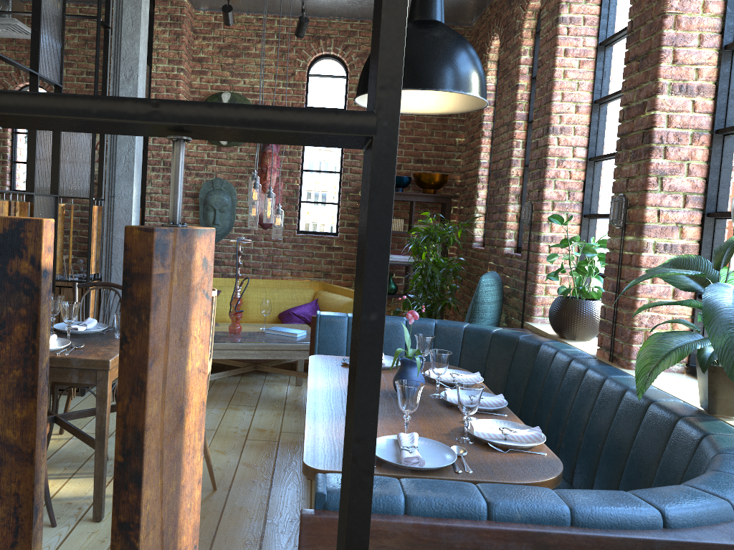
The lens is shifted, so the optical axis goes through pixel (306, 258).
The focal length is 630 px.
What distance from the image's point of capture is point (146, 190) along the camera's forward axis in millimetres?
5855

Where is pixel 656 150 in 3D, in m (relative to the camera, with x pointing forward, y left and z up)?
(2.62, -1.45, 0.45)

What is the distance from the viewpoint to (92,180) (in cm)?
446

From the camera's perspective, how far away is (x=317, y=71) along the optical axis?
6.24 metres

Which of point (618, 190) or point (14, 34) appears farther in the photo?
point (14, 34)

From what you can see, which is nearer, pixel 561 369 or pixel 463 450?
pixel 463 450

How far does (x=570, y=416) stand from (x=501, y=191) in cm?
235

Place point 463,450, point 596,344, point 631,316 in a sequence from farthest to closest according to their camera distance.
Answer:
point 596,344 > point 631,316 > point 463,450

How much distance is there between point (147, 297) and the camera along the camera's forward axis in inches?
10.4

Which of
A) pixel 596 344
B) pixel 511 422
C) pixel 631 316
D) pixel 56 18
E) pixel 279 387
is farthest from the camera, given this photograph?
pixel 279 387

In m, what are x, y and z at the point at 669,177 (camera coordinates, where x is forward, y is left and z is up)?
(2.64, -1.51, 0.34)

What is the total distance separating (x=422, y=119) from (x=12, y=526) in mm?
6146

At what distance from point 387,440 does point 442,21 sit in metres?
1.59

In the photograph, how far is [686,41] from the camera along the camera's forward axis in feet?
8.52

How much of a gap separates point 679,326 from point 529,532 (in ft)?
5.99

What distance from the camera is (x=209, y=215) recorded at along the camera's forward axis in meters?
6.13

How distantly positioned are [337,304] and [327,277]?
64cm

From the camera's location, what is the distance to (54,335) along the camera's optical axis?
2.93 m

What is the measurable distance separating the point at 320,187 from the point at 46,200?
3.08 metres

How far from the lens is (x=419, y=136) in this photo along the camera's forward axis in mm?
6143

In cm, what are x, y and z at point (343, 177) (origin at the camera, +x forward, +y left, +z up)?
(618, -36, 79)

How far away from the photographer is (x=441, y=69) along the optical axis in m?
2.26

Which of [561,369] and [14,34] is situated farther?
[14,34]
